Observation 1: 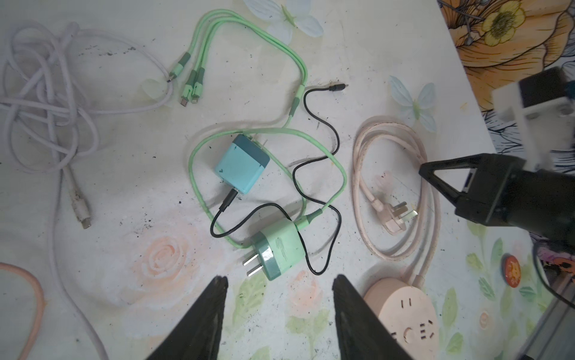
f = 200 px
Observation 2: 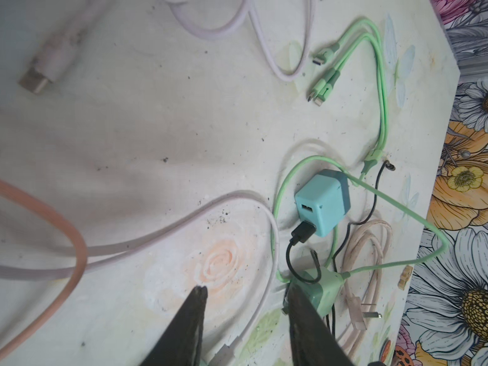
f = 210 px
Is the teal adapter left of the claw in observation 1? yes
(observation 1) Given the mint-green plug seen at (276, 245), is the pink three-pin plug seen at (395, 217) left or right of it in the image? right
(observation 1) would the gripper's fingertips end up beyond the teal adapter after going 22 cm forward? yes
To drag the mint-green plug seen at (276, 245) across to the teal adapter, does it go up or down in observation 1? up
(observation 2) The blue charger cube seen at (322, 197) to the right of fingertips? yes
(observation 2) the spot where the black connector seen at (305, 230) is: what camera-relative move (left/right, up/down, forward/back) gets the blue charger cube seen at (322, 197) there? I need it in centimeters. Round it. left 1, down 3, forward 1
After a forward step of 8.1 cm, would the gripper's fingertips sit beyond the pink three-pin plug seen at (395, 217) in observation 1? no
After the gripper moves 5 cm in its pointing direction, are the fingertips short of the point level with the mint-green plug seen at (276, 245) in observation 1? yes
